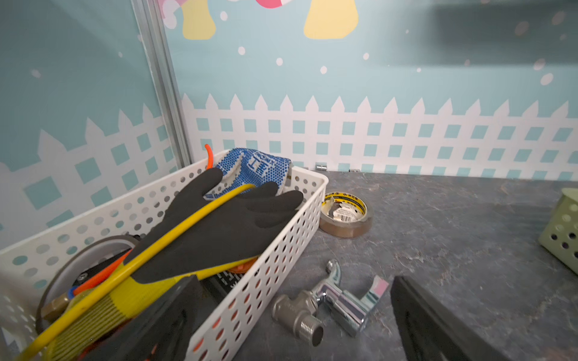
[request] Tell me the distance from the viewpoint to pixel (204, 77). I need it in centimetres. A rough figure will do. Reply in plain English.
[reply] From the lens, pixel (204, 77) is about 46 centimetres away.
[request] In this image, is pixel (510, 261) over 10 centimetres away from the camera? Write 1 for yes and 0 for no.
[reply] 1
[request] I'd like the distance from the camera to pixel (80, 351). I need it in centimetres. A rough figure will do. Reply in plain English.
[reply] The camera sees pixel (80, 351) at a depth of 14 centimetres.
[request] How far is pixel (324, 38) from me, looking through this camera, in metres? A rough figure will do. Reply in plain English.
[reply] The range from the camera to pixel (324, 38) is 0.41 metres.
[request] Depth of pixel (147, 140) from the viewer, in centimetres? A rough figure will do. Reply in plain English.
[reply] The depth of pixel (147, 140) is 43 centimetres.
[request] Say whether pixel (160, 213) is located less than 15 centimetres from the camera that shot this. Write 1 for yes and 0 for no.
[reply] 0
